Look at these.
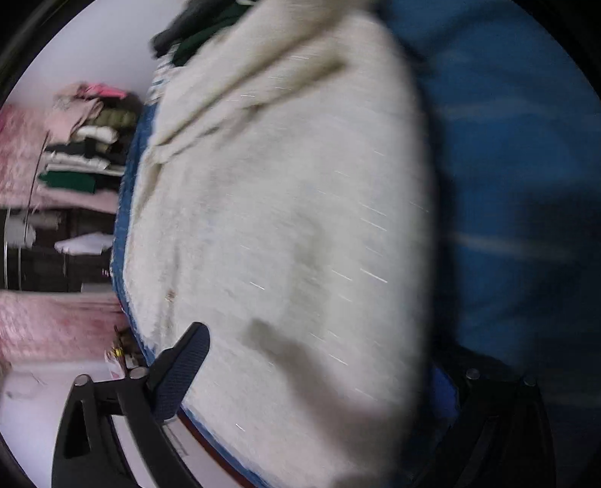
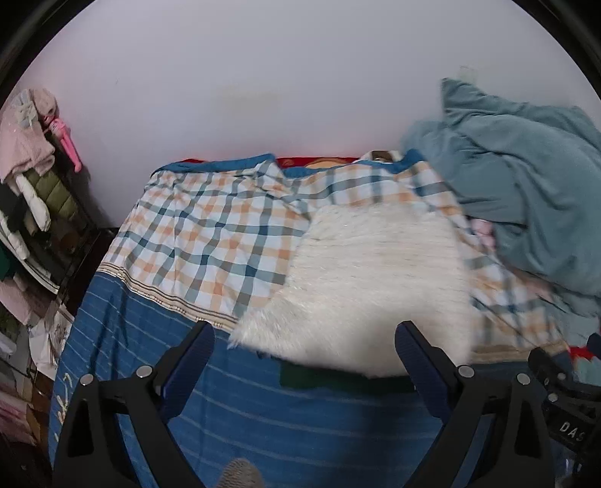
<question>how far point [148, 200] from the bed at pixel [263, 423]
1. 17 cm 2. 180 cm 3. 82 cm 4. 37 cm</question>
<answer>3. 82 cm</answer>
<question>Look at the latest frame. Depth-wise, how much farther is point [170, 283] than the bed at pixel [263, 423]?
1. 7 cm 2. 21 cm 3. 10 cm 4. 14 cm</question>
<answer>2. 21 cm</answer>
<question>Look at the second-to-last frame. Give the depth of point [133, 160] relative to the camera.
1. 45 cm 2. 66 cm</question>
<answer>2. 66 cm</answer>
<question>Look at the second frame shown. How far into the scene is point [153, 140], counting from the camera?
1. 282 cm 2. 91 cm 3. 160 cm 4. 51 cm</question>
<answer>2. 91 cm</answer>
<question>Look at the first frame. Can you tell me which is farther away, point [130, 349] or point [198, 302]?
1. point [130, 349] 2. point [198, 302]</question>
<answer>1. point [130, 349]</answer>
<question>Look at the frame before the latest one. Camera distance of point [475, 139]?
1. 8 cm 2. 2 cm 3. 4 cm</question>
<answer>1. 8 cm</answer>
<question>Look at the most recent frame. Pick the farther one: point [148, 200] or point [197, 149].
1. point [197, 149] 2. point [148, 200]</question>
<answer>1. point [197, 149]</answer>
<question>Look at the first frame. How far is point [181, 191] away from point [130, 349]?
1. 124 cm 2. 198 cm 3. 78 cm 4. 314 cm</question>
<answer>2. 198 cm</answer>
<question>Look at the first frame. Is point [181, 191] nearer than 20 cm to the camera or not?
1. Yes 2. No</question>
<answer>2. No</answer>
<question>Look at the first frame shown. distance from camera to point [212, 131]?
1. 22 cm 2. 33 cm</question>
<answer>1. 22 cm</answer>
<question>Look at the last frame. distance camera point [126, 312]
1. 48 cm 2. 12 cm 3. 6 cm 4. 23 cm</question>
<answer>1. 48 cm</answer>
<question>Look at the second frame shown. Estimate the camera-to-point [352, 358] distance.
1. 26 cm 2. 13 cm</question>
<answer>1. 26 cm</answer>
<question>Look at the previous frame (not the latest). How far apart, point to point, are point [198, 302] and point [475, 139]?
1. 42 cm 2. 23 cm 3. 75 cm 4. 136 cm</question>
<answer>2. 23 cm</answer>
